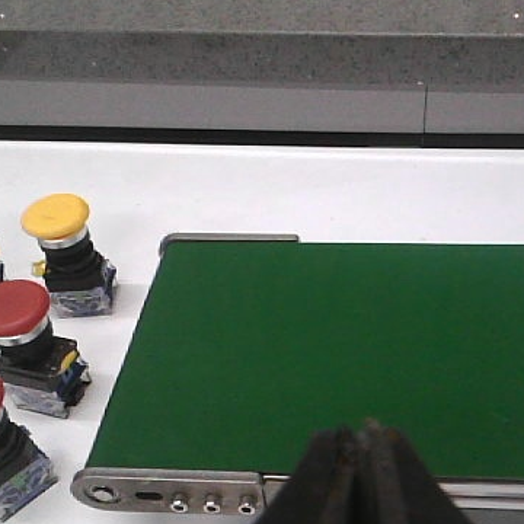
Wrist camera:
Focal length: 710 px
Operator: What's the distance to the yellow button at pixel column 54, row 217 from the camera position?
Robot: About 41.2 centimetres.
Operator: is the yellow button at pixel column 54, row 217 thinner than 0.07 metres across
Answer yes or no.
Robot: Yes.
